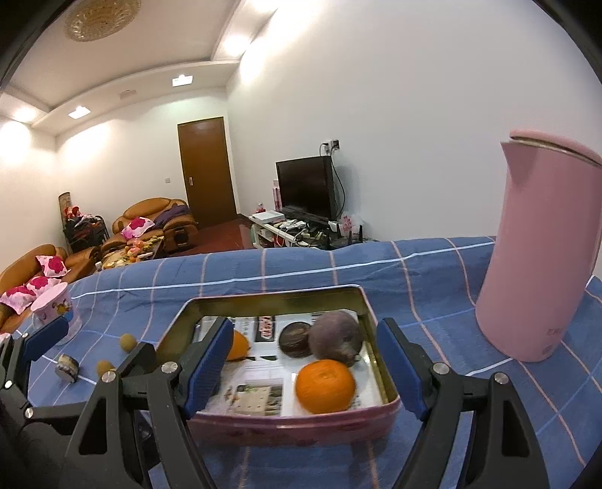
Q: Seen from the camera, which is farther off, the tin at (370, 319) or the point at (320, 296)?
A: The point at (320, 296).
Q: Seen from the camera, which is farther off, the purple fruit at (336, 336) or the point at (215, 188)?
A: The point at (215, 188).
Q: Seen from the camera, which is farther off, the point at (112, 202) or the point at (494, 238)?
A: The point at (112, 202).
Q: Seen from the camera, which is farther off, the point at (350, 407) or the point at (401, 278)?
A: The point at (401, 278).
